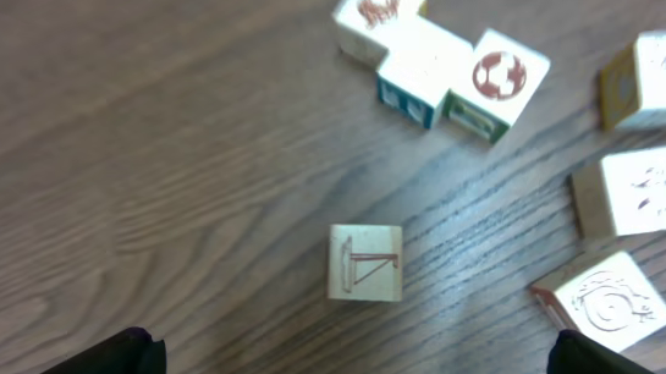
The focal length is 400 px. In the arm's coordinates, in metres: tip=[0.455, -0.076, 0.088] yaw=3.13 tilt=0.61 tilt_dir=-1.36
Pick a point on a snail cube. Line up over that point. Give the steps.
Snail cube: pixel (600, 298)
Going straight down, the gripper lands at: (369, 311)
Offset right in the picture ~ 0.088 m
Offset up in the picture ~ 0.010 m
Picture right, in the arm's axes = (cos(yaw), sin(yaw)) = (cos(3.13), sin(3.13)) = (-1.000, 0.012)
Picture up, in the arm's axes = (-sin(yaw), cos(yaw)) = (-0.012, -1.000)
Move = offset right * picture right + offset up * picture up = 0.088 * (-1.000, 0.012) + 0.010 * (-0.012, -1.000) = (-0.088, -0.009) m
Target = tip + move = (0.455, -0.076) + (-0.088, -0.009) = (0.367, -0.085) m
Distance to move = sqrt((-0.088)**2 + (-0.009)**2) = 0.088 m
Lined up before the move (within 0.02 m)? 0.088 >= 0.02, so no
